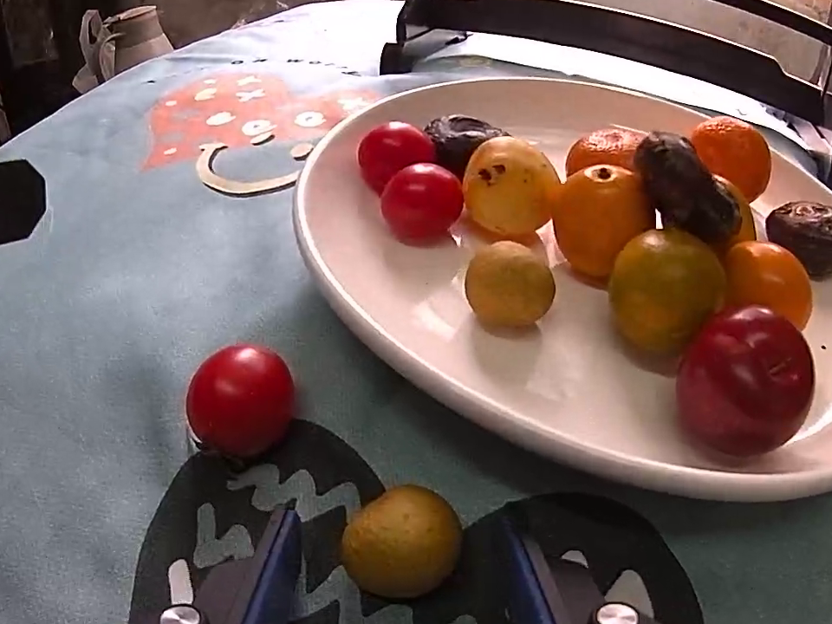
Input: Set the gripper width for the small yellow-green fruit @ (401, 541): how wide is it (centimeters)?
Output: About 2.7 cm
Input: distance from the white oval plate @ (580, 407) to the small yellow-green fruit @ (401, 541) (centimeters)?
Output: About 6.8 cm
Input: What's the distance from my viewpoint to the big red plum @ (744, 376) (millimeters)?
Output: About 109 mm
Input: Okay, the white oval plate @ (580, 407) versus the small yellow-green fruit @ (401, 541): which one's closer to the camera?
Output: The small yellow-green fruit
